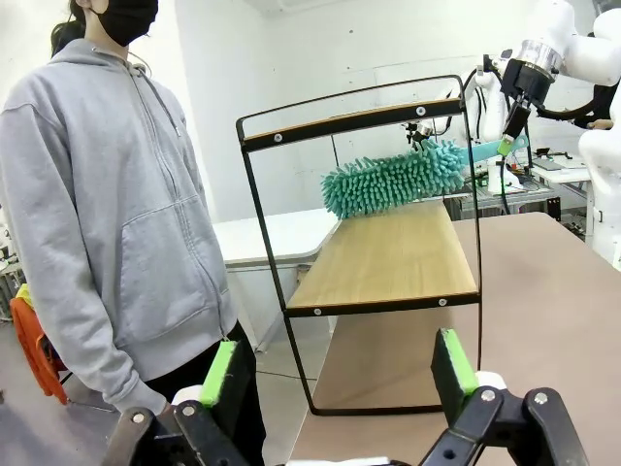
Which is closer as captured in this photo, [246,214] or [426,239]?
[426,239]

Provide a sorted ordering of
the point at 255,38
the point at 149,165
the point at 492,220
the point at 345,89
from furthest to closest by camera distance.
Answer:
the point at 345,89, the point at 255,38, the point at 492,220, the point at 149,165

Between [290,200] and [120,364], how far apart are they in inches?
112.50

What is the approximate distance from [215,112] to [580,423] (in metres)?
2.28

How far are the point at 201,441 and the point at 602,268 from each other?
0.78 m

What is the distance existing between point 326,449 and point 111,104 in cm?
57.2

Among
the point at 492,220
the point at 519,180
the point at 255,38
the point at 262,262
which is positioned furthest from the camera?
the point at 255,38

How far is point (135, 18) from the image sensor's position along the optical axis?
477 millimetres

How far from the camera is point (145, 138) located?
0.53 metres

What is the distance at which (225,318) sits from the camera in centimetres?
64.0

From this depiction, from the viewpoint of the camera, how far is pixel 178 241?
0.55 m

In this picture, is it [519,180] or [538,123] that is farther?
[538,123]

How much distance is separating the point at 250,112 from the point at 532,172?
2.12 metres

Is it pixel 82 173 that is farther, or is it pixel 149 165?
pixel 149 165

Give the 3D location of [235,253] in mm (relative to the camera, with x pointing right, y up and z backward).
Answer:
(-254, -52, -1172)

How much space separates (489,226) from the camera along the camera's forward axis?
0.92 meters

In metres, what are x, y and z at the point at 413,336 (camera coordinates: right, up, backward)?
(0.164, -0.155, -0.530)

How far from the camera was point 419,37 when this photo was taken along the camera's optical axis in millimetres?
2932

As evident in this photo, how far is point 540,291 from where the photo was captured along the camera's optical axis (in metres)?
0.55

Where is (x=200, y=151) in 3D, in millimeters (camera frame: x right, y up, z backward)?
(-628, 493, -1904)

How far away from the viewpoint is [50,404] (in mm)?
1602

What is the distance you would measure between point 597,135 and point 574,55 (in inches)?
14.61

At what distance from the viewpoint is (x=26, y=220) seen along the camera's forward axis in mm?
350
